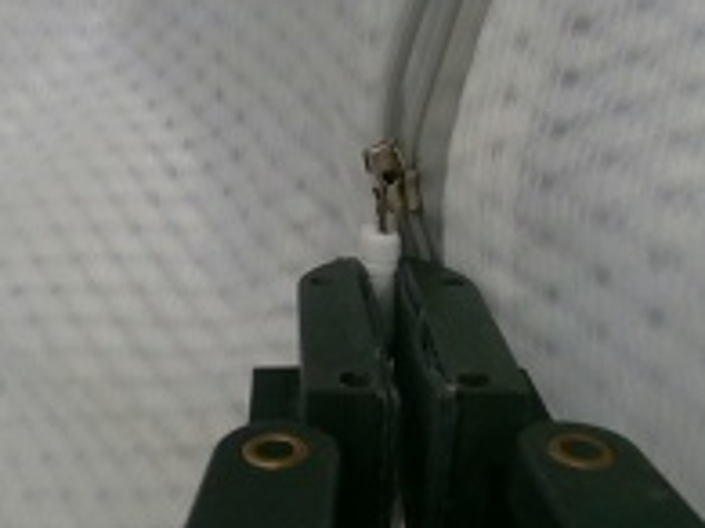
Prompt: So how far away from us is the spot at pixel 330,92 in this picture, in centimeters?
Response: Roughly 12 centimeters from the viewpoint.

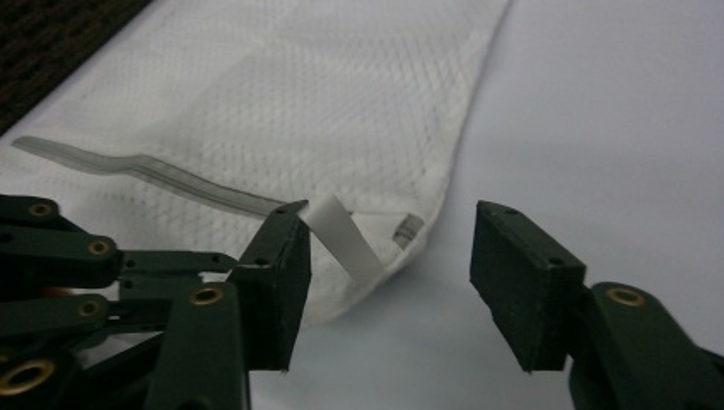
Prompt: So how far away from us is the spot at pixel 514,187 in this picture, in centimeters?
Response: Roughly 15 centimeters from the viewpoint.

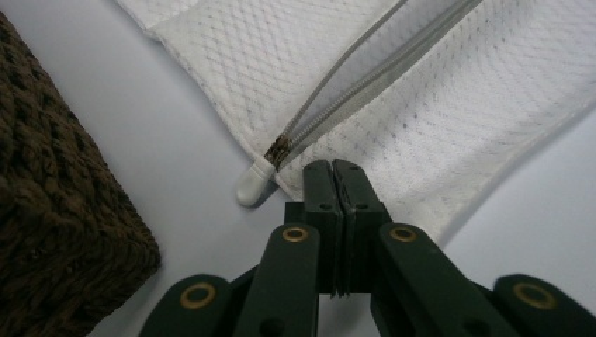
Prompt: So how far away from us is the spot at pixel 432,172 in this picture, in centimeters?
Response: Roughly 10 centimeters from the viewpoint.

